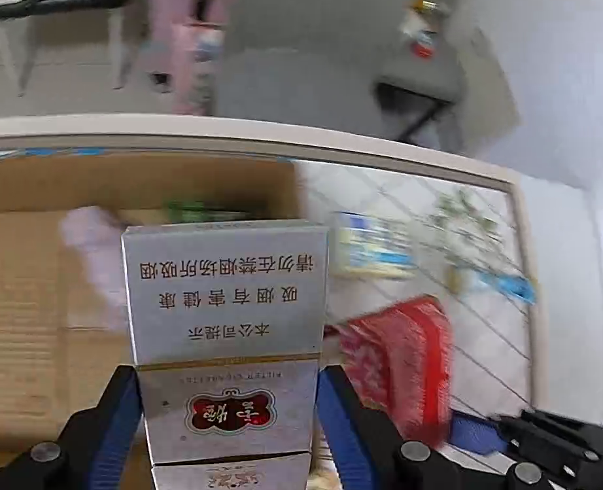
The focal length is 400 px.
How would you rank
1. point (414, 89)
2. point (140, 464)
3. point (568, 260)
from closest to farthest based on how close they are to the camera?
point (140, 464), point (568, 260), point (414, 89)

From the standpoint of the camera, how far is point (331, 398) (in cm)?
10.6

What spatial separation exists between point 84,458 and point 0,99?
1.404 meters

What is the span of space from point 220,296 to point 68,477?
5.9 cm

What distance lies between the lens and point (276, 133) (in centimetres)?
45.8

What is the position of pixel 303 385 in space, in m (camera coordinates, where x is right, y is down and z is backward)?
(0.001, 0.042, -0.116)

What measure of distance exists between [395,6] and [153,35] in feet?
2.102

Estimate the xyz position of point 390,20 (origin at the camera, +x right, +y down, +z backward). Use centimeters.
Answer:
(21.9, -49.7, -78.5)

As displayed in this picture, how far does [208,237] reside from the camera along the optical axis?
0.098 metres

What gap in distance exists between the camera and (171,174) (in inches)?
12.41

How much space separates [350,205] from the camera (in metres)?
0.470

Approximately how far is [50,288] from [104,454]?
0.312 m

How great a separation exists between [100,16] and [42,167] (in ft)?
4.362

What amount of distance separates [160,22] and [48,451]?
1.076 metres

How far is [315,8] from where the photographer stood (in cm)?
75.3

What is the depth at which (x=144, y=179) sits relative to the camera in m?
0.315

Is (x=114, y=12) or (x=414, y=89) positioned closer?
(x=114, y=12)

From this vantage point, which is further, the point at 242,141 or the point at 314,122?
the point at 314,122

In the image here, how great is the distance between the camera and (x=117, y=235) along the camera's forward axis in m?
0.315

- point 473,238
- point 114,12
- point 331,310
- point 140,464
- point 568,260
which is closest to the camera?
point 140,464

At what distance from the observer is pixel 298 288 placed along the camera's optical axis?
0.109 m

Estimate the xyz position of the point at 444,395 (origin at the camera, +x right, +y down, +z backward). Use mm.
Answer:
(74, 73, -183)

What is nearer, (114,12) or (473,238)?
(473,238)
